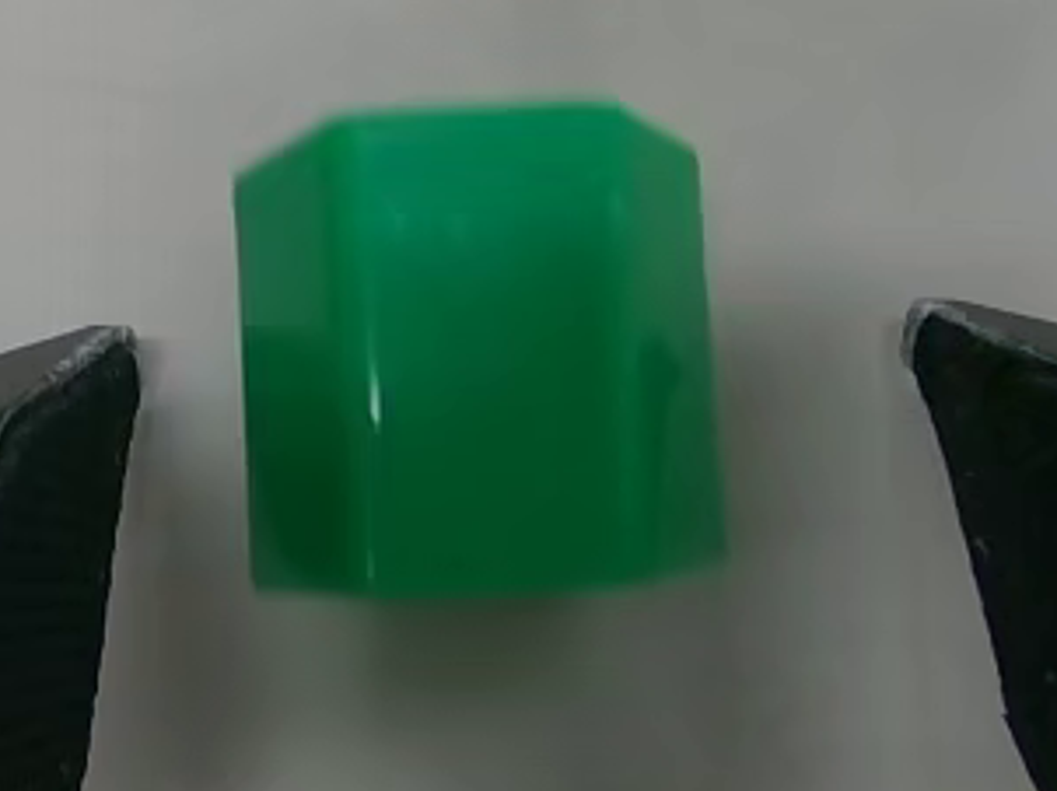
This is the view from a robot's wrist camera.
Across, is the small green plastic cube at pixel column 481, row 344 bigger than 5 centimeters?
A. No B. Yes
A
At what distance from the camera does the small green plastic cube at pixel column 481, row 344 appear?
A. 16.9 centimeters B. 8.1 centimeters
B
